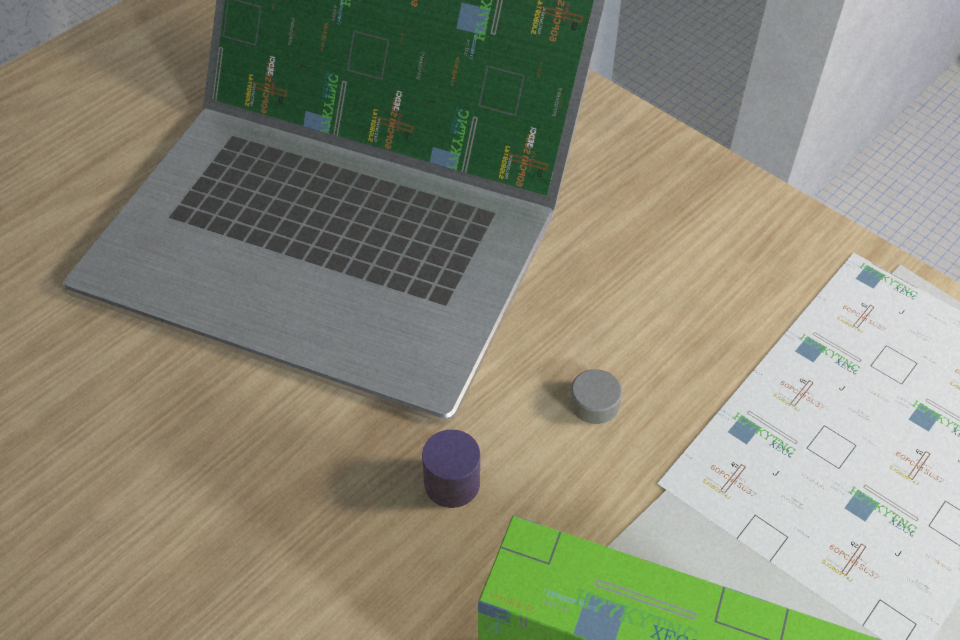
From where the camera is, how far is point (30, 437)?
84.0 centimetres

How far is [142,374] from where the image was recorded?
876mm

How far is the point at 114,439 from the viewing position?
0.839 meters

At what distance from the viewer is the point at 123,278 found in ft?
3.022

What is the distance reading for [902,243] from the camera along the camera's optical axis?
5.969 ft

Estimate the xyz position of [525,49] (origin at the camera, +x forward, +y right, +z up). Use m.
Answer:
(0.939, 0.039, 0.231)

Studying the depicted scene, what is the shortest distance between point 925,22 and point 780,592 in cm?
133.7

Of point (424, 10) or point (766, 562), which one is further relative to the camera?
point (424, 10)

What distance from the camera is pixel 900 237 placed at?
5.996 ft

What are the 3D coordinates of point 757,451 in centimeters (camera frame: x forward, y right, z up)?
(83.2, 21.0, -9.9)

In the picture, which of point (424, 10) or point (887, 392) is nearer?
point (887, 392)

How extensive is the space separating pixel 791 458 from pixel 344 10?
1.775ft

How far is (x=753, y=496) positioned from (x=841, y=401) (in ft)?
0.382

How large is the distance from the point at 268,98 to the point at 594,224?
0.326m

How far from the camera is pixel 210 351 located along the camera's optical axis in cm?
89.0

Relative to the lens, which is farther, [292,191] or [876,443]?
[292,191]

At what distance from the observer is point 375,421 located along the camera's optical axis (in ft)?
2.788

